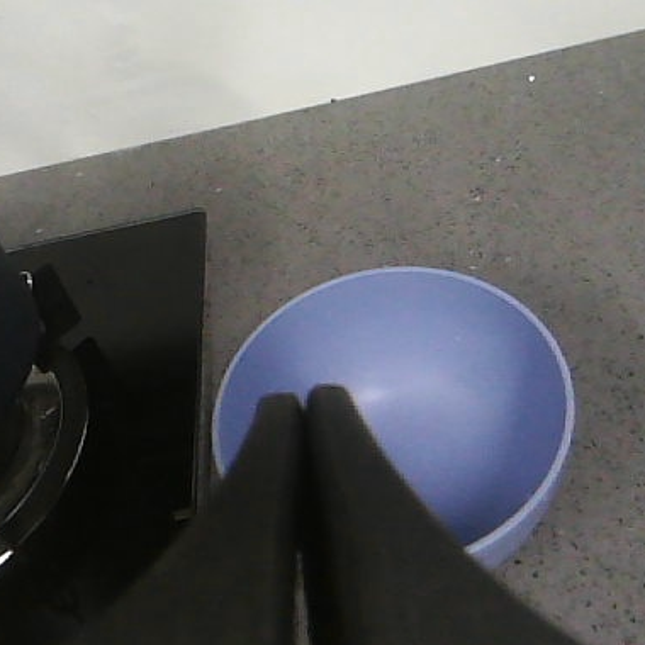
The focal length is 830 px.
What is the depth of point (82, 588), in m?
0.39
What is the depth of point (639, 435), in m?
0.39
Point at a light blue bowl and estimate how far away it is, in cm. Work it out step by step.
Pixel: (457, 377)
Edges: (246, 339), (568, 453)
Size in pixels = sqrt((568 - 246)^2 + (453 - 339)^2) = 342 px
Physical size ≈ 15.0 cm
Distance = focal length * physical size / size in pixels = 830 * 15.0 / 342 = 36.4 cm
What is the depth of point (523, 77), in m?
0.61
